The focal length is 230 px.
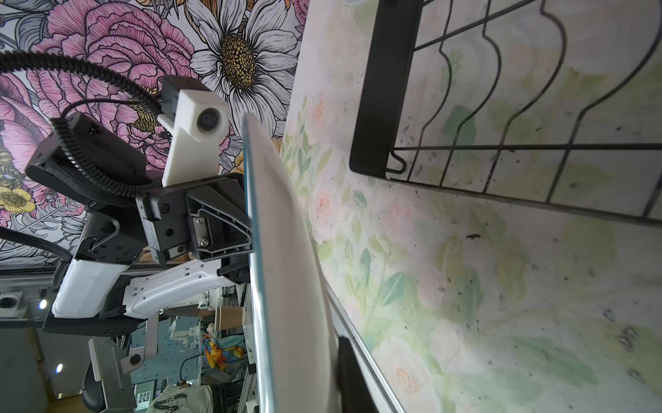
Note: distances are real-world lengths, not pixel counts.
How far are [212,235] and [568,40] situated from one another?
11.61 inches

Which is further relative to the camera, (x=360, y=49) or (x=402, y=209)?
(x=360, y=49)

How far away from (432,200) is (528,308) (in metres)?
0.109

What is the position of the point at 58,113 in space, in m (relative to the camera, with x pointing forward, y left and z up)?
(0.476, 0.545, 0.206)

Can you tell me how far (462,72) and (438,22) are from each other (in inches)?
2.62

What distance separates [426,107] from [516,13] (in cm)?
8.5

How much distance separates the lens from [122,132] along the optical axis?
0.532 meters

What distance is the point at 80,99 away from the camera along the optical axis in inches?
18.92

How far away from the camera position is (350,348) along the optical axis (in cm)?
8.7

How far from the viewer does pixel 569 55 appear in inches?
5.92

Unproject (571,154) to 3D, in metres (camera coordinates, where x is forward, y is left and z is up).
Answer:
(0.148, -0.157, 0.039)

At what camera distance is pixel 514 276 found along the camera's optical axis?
17.2 centimetres

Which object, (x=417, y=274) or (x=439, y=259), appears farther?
(x=417, y=274)

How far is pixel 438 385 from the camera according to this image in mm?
218

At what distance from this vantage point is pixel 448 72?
0.222 meters

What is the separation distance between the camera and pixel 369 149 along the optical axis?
9.11 inches

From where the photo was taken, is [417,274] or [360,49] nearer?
[417,274]

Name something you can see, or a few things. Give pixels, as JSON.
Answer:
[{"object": "plate", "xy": [287, 286]}]
